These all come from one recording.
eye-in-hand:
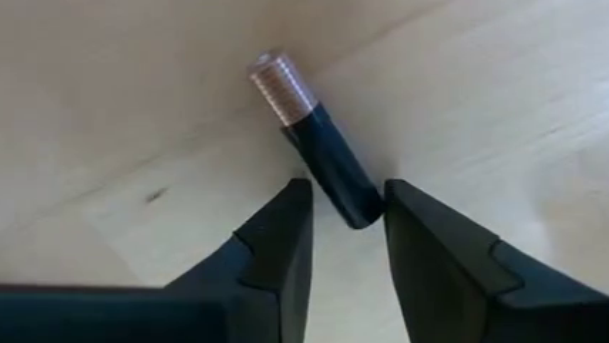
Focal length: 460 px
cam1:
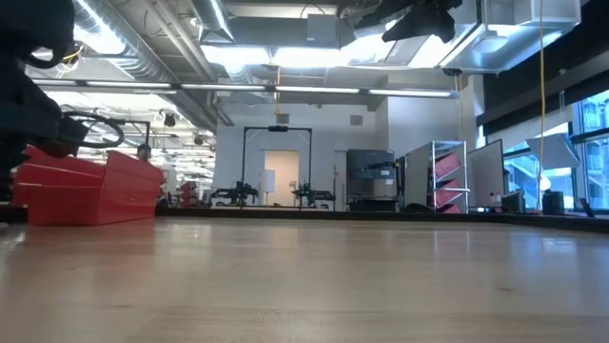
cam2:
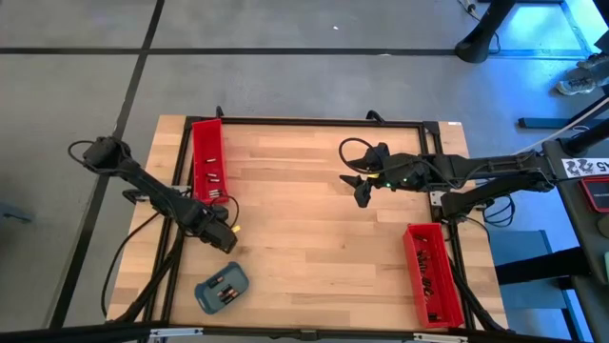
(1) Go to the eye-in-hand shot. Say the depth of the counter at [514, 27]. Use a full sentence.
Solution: From the lens, the counter at [514, 27] is about 9.4cm away.
